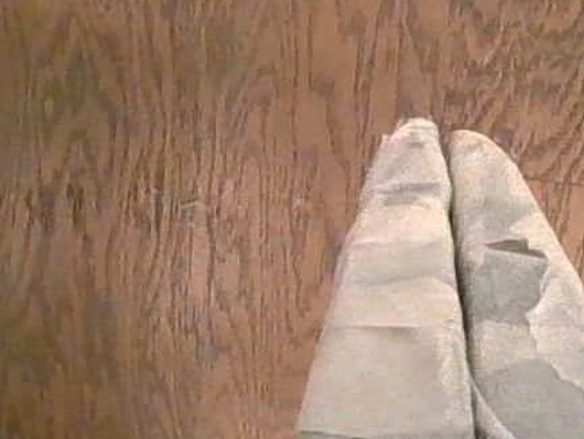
the surface at (x=339, y=120) distance from lens (inches):
22.7
the surface at (x=407, y=76) distance to camera (inches):
22.5
distance the surface at (x=461, y=72) to the surface at (x=296, y=111) (inches):
4.5
estimated 3D distance, the surface at (x=407, y=76) to the surface at (x=68, y=54) (inches):
8.9
